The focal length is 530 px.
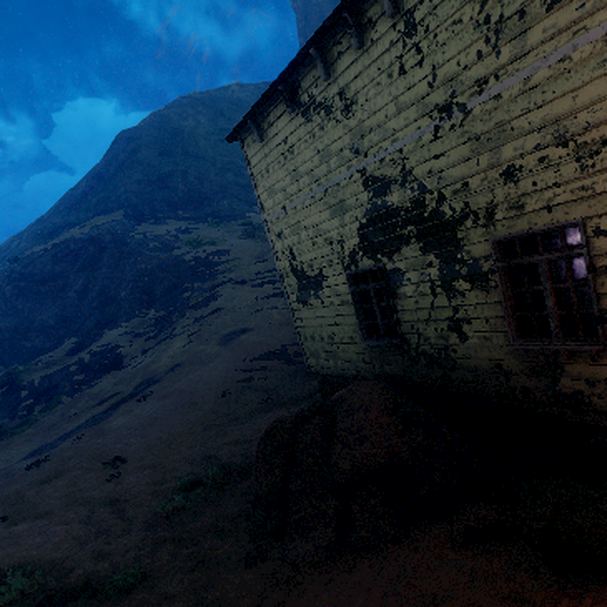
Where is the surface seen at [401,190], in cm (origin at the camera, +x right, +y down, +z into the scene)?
(156, -174, 856)

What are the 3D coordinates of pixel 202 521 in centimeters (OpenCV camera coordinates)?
(-175, 380, 896)

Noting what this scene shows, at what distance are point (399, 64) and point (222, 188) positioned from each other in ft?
133

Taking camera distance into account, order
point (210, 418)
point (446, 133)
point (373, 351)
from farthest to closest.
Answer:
point (210, 418), point (373, 351), point (446, 133)

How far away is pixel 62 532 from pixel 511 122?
418 inches

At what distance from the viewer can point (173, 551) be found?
8.17m

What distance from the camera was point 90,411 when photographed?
826 inches

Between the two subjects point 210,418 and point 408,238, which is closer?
point 408,238

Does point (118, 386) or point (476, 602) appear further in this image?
point (118, 386)

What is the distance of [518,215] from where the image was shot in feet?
21.8

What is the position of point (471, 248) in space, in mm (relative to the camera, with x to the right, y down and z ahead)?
(2374, -743, 7496)

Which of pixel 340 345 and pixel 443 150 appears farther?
pixel 340 345

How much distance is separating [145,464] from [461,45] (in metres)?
11.5

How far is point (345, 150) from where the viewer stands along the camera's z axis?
31.7 feet

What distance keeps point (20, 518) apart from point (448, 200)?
449 inches

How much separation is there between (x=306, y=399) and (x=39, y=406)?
17.3 meters

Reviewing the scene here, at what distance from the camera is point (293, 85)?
10600mm

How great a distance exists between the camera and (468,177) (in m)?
7.22

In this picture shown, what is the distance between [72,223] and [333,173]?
45.5 m

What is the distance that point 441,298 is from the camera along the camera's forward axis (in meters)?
8.34

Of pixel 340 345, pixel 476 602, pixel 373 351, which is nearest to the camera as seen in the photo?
pixel 476 602

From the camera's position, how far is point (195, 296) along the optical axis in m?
29.2

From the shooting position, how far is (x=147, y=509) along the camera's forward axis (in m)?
10.3
